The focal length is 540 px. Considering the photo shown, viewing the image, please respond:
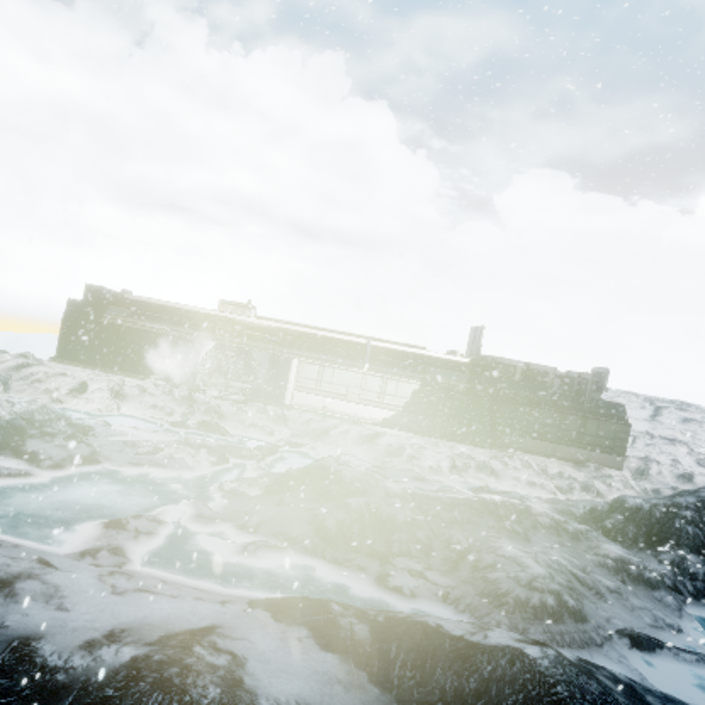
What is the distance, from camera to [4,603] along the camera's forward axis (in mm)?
7552

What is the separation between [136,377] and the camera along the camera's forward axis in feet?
97.7

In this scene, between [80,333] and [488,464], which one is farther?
[80,333]

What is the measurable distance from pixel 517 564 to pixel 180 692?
930cm

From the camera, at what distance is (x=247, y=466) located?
782 inches

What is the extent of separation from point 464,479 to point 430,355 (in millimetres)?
10053

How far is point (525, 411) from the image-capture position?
3089 centimetres

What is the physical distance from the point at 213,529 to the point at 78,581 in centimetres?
468

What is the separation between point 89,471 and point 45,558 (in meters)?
6.54

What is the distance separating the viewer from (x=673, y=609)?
1465 cm

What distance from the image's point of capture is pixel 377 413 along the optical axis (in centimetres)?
3076

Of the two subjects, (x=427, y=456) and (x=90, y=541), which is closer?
(x=90, y=541)

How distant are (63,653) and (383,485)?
999 centimetres

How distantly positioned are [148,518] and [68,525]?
1.75m

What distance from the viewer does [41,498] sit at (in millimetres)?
13112

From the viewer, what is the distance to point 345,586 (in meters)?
11.9

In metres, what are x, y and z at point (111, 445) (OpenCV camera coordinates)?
(-8.38, 3.27, 17.93)

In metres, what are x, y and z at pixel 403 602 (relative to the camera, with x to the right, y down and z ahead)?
(1.00, 5.26, 11.66)

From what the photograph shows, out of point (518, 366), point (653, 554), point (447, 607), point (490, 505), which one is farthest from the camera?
point (518, 366)

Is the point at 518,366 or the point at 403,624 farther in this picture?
the point at 518,366

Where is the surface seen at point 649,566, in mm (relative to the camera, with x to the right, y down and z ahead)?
(7873, 5794, 15784)

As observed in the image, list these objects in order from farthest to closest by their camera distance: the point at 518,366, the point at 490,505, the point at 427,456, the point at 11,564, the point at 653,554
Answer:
the point at 518,366, the point at 427,456, the point at 653,554, the point at 490,505, the point at 11,564

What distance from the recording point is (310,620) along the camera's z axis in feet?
28.9
